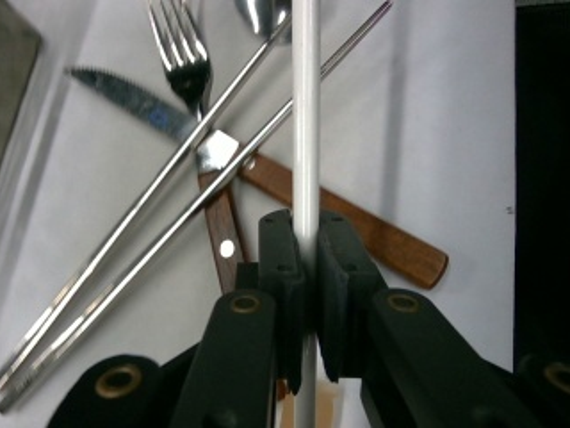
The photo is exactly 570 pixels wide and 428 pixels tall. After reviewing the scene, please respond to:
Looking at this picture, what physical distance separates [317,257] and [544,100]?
0.724 feet

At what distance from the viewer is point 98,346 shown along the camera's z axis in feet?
0.543

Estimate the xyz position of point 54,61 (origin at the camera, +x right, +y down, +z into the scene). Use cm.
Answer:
(-13.0, -8.6, 21.1)

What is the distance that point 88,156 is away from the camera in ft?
0.628

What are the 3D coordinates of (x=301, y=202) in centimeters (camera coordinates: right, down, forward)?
(0.4, -0.3, 9.0)

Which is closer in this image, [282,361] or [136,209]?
[282,361]

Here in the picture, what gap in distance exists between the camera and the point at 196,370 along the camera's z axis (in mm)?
54

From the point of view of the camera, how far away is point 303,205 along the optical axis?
3.56 inches

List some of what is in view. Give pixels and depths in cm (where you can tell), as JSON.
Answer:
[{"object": "thin white chopstick", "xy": [305, 115], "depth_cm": 8.7}, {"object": "fork", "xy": [182, 54], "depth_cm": 19.6}, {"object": "spoon", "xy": [264, 15]}]

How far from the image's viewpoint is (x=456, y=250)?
156mm

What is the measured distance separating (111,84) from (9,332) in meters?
0.128

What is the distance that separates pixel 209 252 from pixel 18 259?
9.7 centimetres

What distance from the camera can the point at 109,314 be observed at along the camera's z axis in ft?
0.555

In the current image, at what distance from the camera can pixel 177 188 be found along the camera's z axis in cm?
18.1

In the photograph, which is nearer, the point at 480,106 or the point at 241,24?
the point at 480,106

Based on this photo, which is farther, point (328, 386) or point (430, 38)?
point (430, 38)

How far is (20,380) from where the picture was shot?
16.5 cm

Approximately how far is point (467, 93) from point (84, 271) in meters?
0.191
